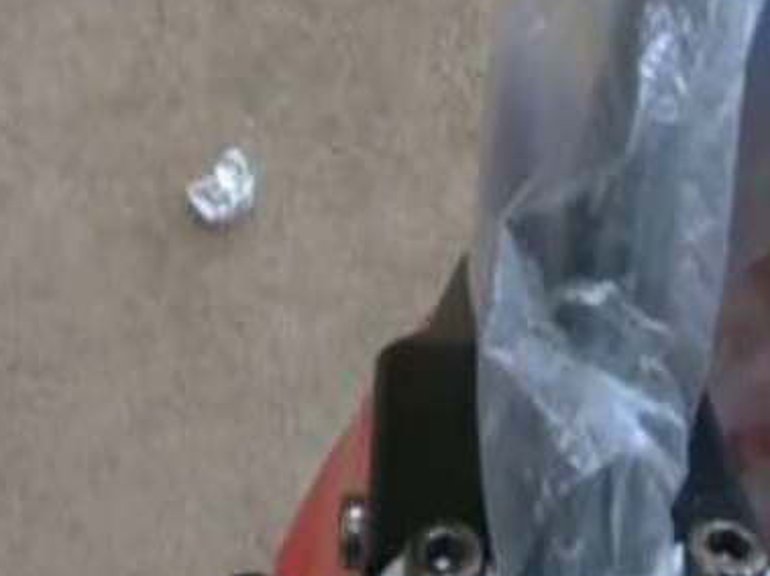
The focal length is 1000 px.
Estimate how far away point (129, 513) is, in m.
0.447
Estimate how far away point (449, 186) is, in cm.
56.3
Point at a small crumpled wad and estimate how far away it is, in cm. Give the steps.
Pixel: (223, 184)
Edge pixels: (196, 218), (254, 167)
Span in pixels = √((254 - 196)² + (218 - 167)²) = 77 px
True span ≈ 3.7 cm
Distance = focal length × true span / span in pixels = 1000 × 3.7 / 77 = 48.1 cm
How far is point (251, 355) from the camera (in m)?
0.491
